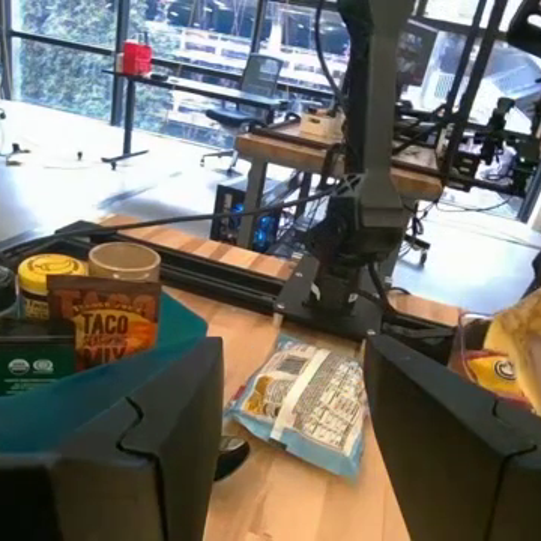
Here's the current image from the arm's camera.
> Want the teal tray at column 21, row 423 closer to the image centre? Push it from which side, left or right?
Left
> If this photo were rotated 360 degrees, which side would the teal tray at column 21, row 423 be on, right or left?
Left
